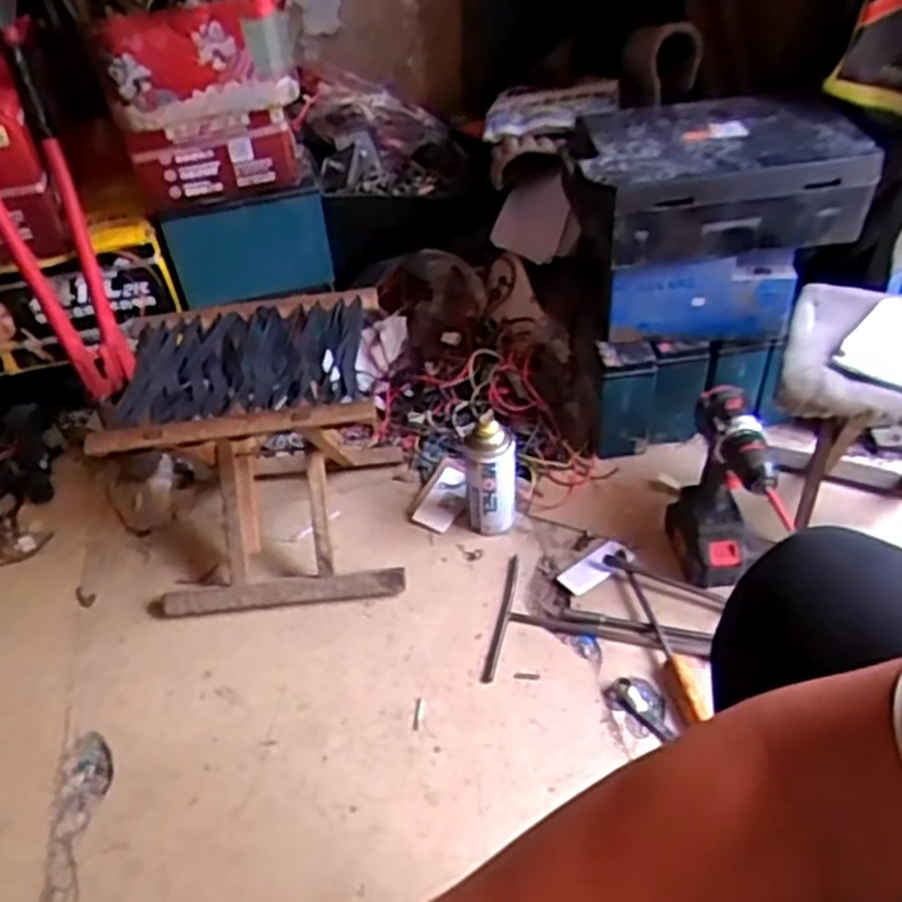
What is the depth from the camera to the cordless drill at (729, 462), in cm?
98.1
